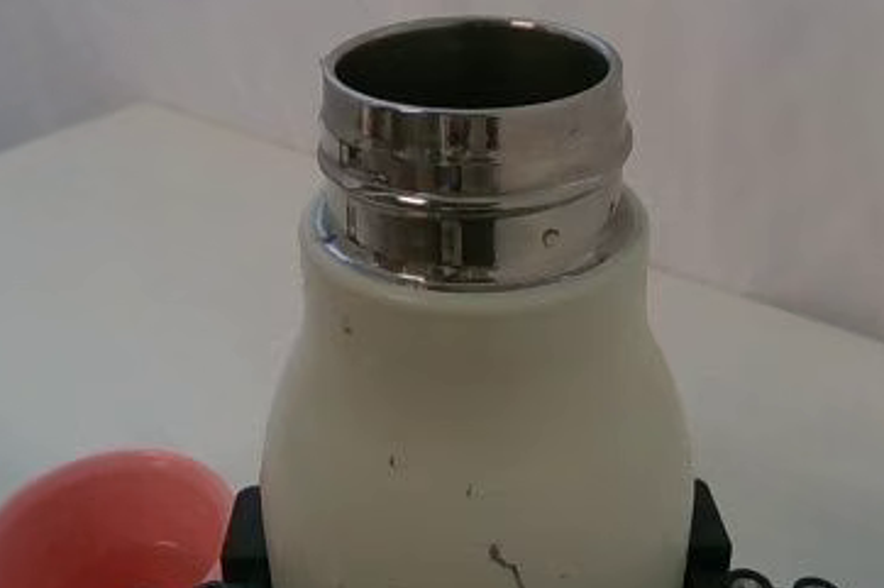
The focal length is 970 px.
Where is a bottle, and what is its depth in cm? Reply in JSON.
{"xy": [479, 479], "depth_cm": 12.4}
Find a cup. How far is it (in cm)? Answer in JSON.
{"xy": [111, 528], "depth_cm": 27.7}
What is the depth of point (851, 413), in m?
0.422
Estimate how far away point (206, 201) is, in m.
0.611
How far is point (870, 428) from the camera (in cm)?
41.4
